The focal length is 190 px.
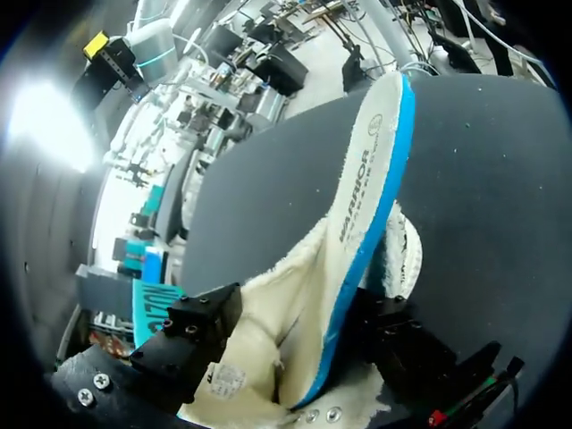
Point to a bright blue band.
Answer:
[371, 251]

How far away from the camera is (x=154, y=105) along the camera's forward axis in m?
1.056

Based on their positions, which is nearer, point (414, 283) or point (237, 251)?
point (414, 283)

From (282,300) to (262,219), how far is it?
16.7 cm

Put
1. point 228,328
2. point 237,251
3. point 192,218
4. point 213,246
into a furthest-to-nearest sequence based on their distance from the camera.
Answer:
point 192,218, point 213,246, point 237,251, point 228,328

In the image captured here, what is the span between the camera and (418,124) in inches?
5.38

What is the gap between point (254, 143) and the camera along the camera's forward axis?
36.3cm

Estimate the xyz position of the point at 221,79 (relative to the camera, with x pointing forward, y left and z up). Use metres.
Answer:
(1.705, 0.847, 1.684)

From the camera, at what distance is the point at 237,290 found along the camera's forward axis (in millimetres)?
97

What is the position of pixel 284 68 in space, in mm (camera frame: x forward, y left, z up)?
(1506, 70, 1575)

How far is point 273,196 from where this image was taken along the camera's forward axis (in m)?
0.262

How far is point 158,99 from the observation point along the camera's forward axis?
1.033 meters

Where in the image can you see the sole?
(375,171)

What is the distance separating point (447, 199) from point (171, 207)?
1251 mm

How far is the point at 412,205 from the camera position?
0.432ft

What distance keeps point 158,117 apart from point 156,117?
0.072 feet

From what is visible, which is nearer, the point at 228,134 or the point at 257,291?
the point at 257,291

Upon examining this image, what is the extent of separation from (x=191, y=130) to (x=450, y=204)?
391.6cm

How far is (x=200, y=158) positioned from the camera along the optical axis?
109.1 cm
